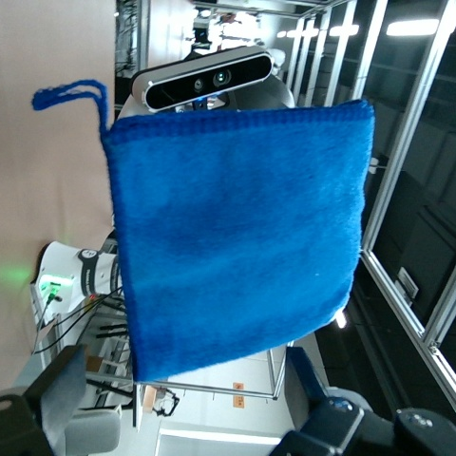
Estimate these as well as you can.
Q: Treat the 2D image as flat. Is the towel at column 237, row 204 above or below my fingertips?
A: Above
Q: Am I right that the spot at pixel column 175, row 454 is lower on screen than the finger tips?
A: Yes
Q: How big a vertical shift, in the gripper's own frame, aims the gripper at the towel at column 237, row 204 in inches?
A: Up by 2.9 inches
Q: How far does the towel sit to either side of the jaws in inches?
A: Right by 0.8 inches
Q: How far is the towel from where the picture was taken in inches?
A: 5.3 inches
